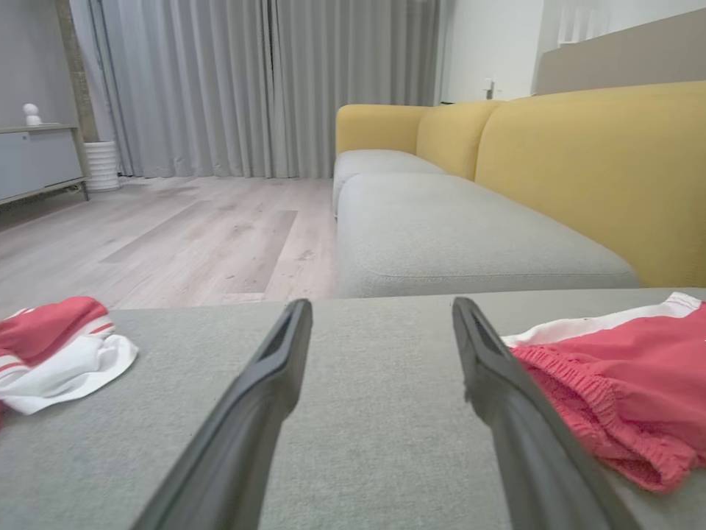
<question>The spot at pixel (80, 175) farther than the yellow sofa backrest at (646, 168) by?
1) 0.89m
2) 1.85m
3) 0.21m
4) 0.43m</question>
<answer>2</answer>
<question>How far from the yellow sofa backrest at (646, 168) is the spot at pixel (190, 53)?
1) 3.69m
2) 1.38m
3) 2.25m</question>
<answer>1</answer>
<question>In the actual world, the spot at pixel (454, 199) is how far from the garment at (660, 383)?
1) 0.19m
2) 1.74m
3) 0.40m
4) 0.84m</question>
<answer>4</answer>
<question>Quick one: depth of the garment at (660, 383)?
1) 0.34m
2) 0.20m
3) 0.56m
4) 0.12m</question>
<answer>2</answer>
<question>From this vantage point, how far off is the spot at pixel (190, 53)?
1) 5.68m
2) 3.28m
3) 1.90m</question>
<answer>2</answer>
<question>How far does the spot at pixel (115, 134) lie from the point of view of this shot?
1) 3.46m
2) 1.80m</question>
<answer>1</answer>
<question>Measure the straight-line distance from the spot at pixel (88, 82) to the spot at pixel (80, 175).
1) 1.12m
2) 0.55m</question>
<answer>1</answer>
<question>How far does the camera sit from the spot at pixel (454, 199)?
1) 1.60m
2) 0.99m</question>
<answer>2</answer>
